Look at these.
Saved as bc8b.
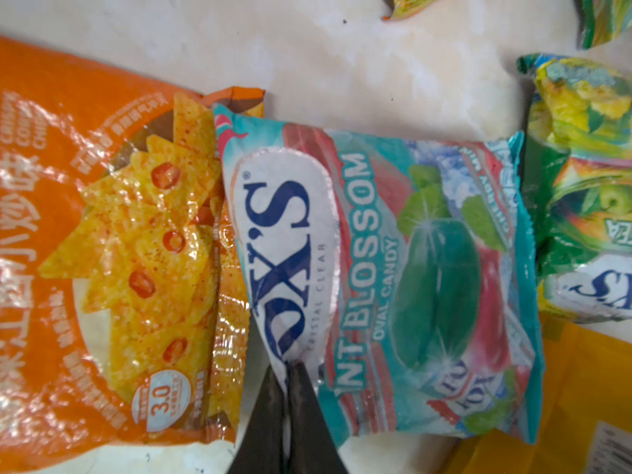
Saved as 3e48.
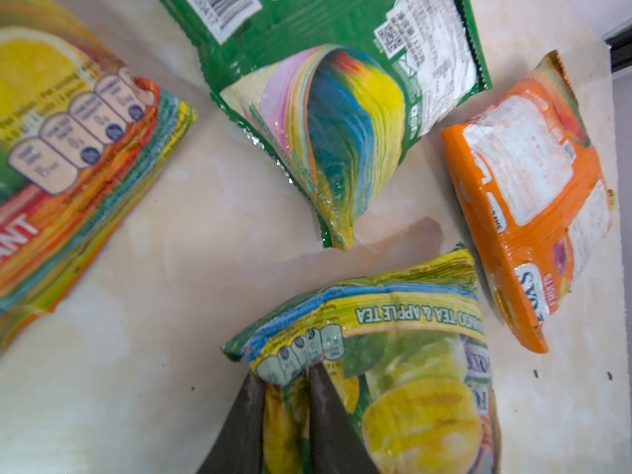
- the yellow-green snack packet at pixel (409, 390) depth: 3.8 inches
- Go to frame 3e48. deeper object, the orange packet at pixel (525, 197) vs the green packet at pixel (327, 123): the orange packet
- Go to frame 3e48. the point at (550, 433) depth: 8.4 inches
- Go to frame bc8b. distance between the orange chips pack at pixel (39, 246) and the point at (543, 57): 9.4 inches
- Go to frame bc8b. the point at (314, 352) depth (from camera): 3.4 inches
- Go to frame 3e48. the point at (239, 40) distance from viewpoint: 3.3 inches
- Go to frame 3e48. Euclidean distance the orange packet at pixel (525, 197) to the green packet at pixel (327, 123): 4.9 inches
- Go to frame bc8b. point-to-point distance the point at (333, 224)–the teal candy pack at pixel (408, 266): 1.2 inches
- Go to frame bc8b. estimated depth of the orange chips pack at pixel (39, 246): 2.8 inches
